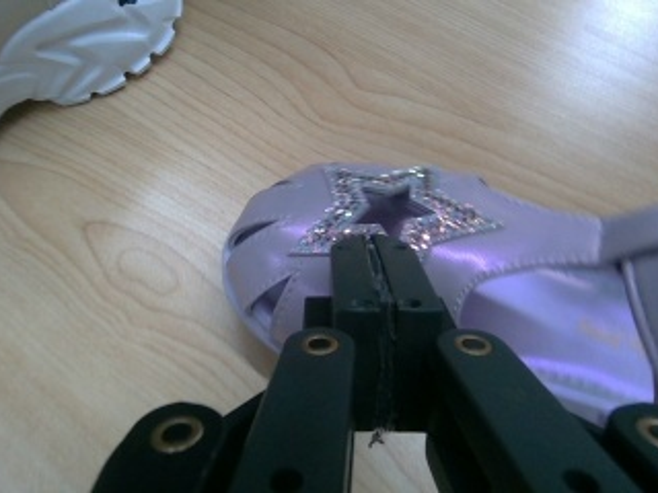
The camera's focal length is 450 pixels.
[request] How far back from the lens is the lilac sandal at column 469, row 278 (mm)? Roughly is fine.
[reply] About 126 millimetres
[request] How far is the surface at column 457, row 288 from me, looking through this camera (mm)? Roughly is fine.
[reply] About 122 millimetres
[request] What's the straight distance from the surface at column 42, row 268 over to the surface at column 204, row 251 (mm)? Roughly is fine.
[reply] About 57 millimetres
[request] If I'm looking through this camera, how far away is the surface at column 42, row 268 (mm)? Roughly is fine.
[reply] About 157 millimetres
